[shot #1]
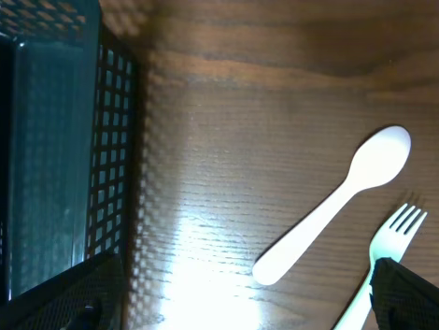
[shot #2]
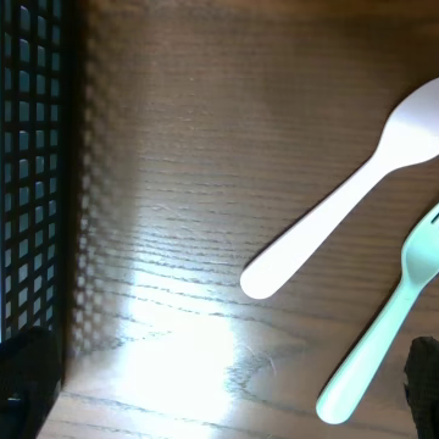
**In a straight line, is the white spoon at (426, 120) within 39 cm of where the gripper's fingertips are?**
Yes.

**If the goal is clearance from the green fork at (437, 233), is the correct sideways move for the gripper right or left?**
left

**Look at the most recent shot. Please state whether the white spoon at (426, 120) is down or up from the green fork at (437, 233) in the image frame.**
up

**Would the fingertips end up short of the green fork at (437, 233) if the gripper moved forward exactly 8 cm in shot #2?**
Yes.

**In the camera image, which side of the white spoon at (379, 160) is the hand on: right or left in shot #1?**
left

